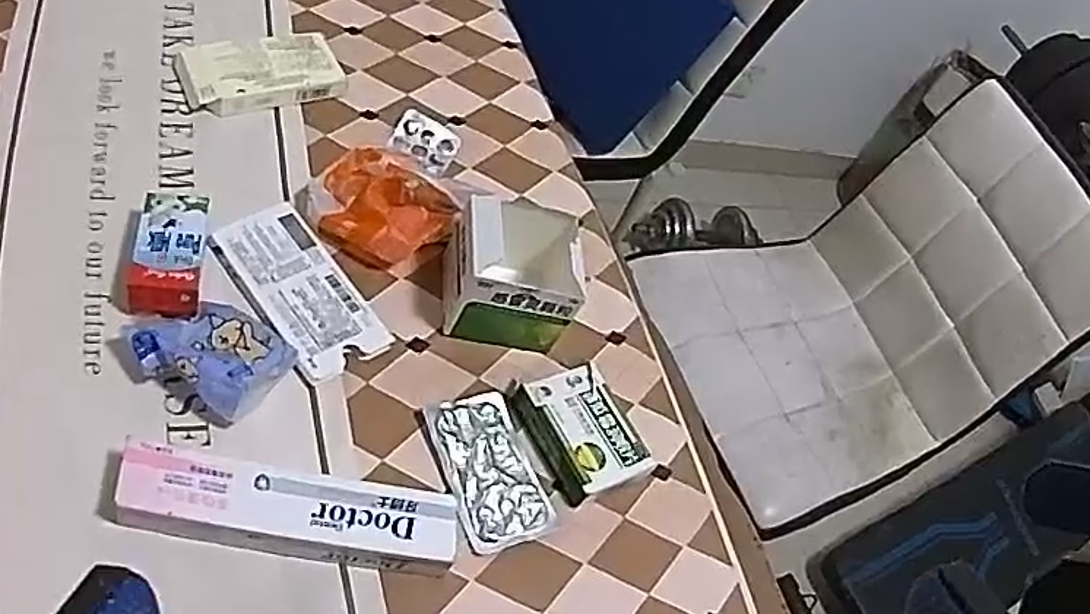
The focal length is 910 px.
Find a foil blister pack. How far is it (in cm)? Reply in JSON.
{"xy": [498, 470], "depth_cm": 62.3}
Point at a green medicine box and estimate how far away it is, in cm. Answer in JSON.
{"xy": [591, 434], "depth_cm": 65.6}
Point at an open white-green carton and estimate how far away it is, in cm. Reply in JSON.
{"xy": [515, 268], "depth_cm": 64.8}
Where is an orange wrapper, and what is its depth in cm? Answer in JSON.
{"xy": [376, 205], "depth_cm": 69.0}
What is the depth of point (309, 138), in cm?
74.6
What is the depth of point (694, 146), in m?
2.095
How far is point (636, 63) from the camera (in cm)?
130.0
